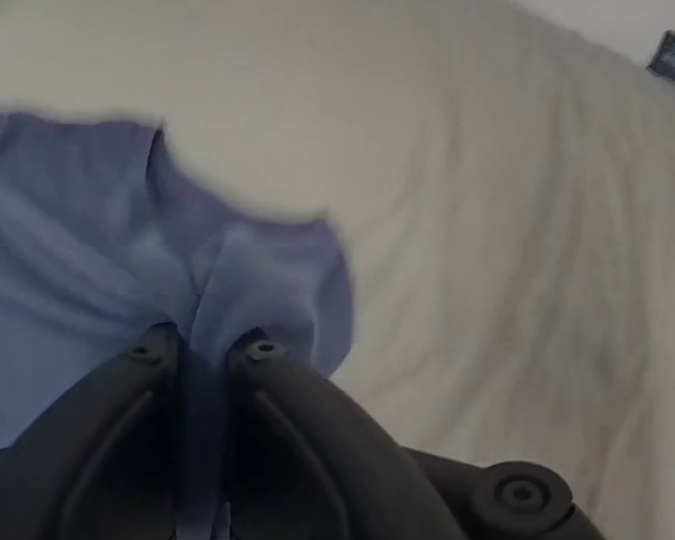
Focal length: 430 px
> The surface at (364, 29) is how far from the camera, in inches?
21.9 inches
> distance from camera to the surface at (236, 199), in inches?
13.5 inches
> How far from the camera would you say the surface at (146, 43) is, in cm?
41.6 centimetres
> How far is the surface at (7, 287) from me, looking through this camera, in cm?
23.1 centimetres
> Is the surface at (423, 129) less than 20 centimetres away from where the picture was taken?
No
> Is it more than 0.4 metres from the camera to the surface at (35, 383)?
No
